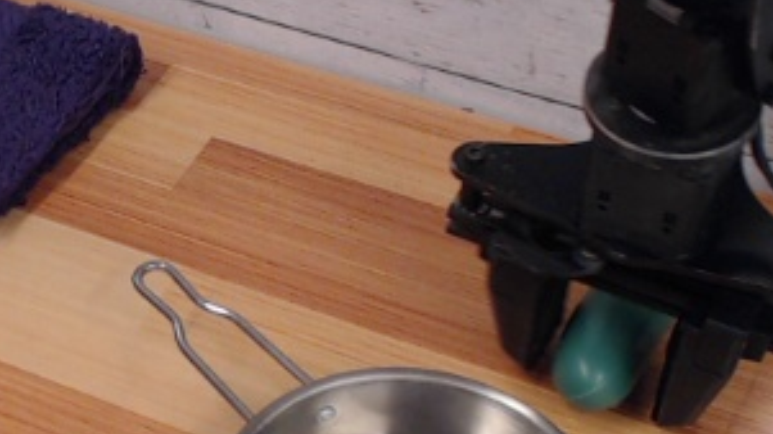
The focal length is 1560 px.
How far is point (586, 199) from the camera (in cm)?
38.9
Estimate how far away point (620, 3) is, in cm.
34.5
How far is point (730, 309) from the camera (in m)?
0.396
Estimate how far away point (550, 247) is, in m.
0.418
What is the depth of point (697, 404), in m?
0.421
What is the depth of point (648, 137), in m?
0.355
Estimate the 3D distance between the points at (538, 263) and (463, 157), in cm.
3.4
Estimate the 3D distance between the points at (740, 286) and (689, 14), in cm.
9.4
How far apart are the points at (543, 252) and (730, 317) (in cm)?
5.0
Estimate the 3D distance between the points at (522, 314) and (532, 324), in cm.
0.7
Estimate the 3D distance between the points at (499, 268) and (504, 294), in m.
0.010
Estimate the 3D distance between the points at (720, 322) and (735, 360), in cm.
1.3
